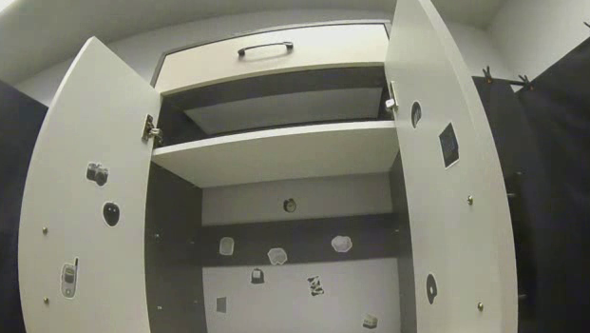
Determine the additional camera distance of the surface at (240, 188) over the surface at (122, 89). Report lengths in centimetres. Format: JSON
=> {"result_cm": 38.0}
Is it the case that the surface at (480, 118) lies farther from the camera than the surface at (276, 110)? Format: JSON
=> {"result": false}
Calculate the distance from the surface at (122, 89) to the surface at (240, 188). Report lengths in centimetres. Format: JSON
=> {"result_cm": 46.8}
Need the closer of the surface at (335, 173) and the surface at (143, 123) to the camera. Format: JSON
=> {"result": "surface at (143, 123)"}
